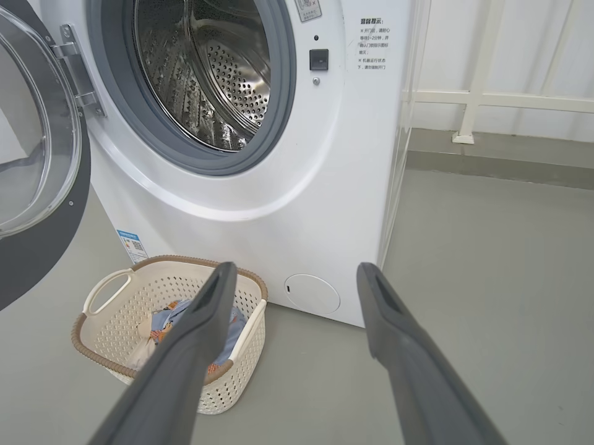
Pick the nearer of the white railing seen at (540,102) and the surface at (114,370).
The surface at (114,370) is closest.
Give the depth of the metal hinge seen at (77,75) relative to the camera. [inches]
Around 17.6 in.
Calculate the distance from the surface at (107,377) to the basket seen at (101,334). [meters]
Around 0.095 m, point to point.
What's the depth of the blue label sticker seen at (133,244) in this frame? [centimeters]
Around 68.0 cm.
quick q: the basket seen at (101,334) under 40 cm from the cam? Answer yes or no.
no
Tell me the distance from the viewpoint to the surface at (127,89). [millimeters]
473 mm, roughly.
